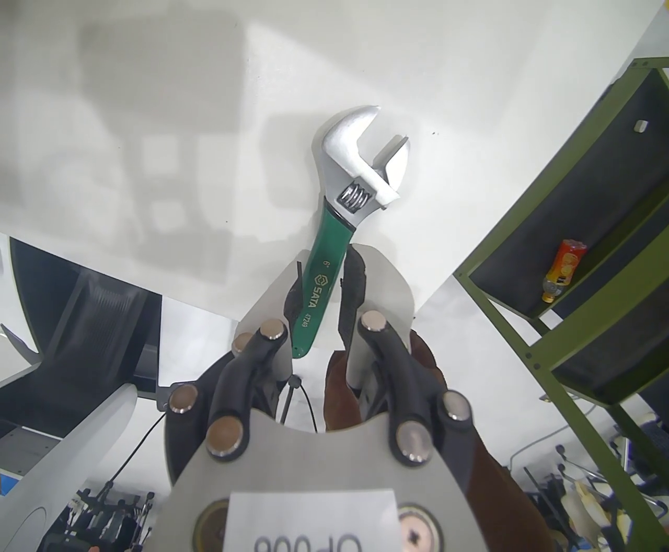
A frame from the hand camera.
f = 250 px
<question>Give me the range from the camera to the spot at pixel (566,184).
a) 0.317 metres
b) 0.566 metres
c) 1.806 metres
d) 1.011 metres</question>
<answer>b</answer>
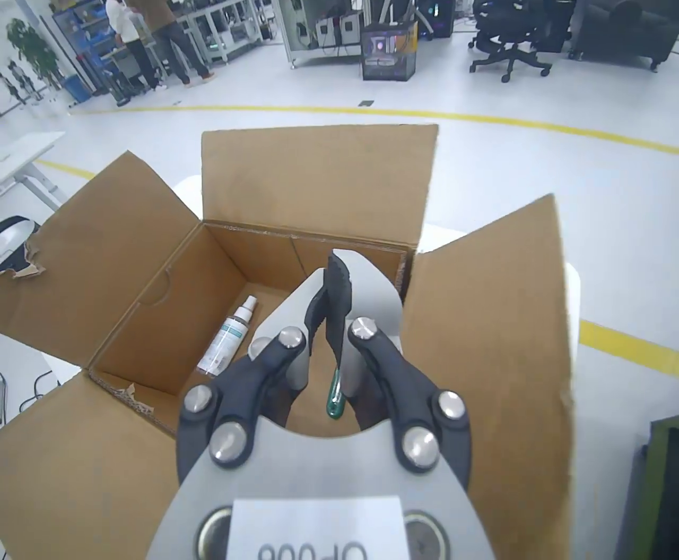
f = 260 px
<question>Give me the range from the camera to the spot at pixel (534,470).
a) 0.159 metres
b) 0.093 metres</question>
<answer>b</answer>
